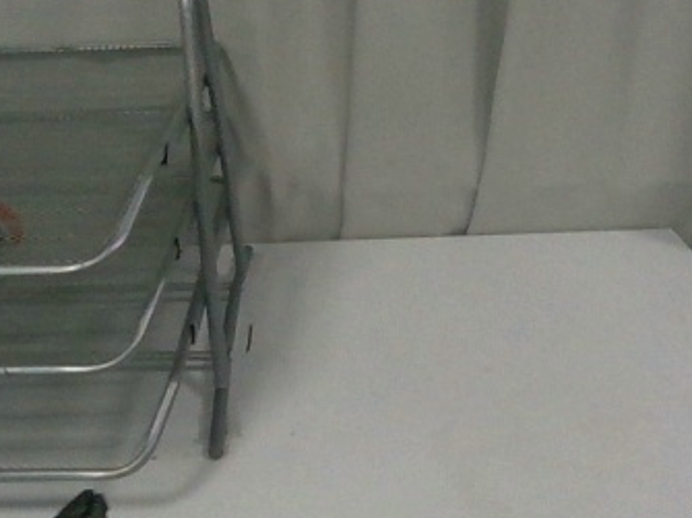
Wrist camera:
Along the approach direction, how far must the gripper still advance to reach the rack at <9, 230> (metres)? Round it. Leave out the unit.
0.33

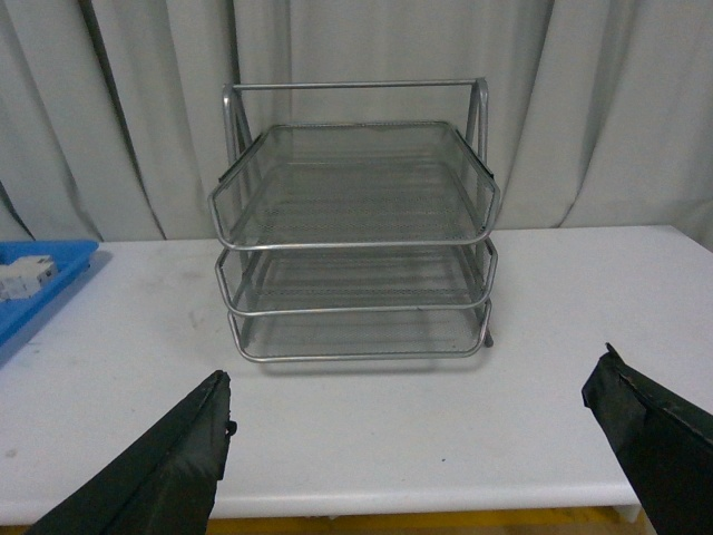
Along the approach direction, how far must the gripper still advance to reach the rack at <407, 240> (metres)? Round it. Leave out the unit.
0.27

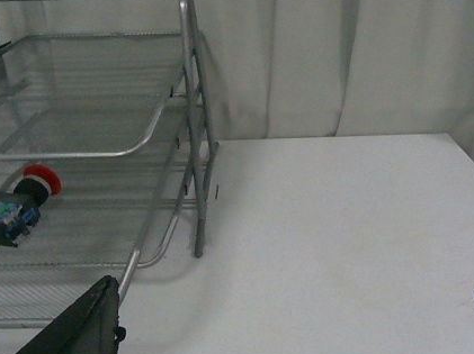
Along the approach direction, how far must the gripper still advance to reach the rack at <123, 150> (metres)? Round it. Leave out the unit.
0.28

